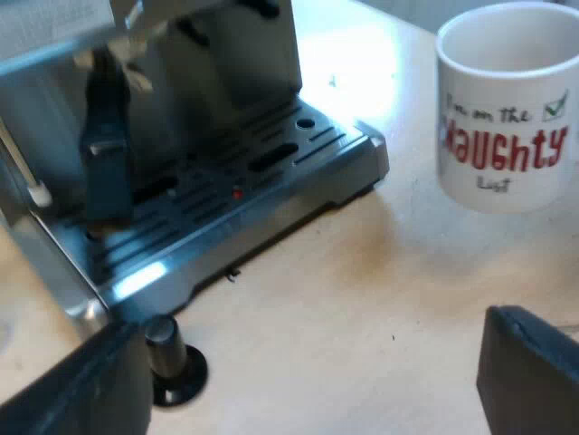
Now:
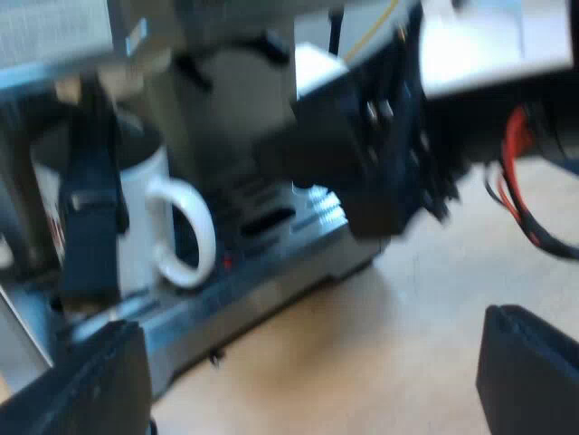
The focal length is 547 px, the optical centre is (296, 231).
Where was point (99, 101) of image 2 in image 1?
[110, 65]
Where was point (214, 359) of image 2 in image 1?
[230, 277]
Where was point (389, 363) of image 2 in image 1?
[383, 275]
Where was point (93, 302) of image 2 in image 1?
[112, 225]
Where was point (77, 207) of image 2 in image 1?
[95, 154]
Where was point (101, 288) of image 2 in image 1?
[116, 214]
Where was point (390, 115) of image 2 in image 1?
moved
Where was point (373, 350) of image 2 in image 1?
[369, 264]
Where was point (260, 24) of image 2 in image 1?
out of view
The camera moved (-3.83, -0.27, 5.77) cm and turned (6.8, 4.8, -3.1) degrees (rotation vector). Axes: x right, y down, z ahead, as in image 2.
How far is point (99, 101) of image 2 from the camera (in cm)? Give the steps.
In image 1: (110, 65)
Lens distortion: small
With the camera's turn undone = (110, 65) rotated by (-6.8, -4.8, 3.1) degrees = (71, 119)
Disparity in x = 71 - 99 = -28 px
Pixels from centre = 71 - 296 = -225 px
Depth = (focal length * move right - pixels from centre * move ahead) / disparity = (547 * (-3.83) - (-225) * 5.77) / (-28) = (-2095.01 - (-1298.25)) / (-28) = -796.76 / (-28) = 28.5 cm
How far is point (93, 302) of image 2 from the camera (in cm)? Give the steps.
In image 1: (112, 225)
Lens distortion: small
With the camera's turn undone = (112, 225) rotated by (-6.8, -4.8, 3.1) degrees = (57, 279)
Disparity in x = 57 - 93 = -36 px
Pixels from centre = 57 - 296 = -239 px
Depth = (focal length * move right - pixels from centre * move ahead) / disparity = (547 * (-3.83) - (-239) * 5.77) / (-36) = (-2095.01 - (-1379.03)) / (-36) = -715.98 / (-36) = 19.9 cm
